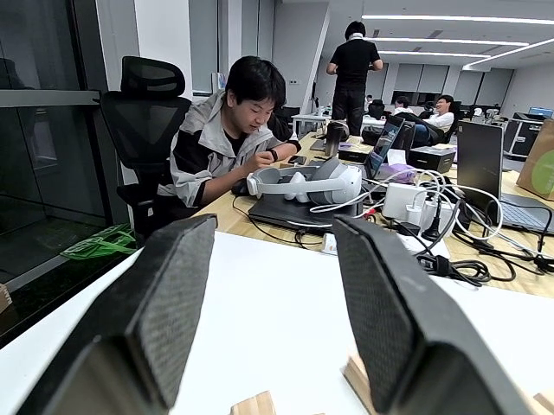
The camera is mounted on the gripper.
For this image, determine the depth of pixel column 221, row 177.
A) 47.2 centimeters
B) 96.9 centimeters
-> B) 96.9 centimeters
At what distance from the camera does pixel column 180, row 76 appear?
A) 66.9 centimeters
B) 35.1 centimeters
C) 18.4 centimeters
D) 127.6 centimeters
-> D) 127.6 centimeters
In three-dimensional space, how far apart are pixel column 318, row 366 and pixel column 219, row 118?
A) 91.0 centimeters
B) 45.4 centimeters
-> A) 91.0 centimeters
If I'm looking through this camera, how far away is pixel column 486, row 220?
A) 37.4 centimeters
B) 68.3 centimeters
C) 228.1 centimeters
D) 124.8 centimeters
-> B) 68.3 centimeters
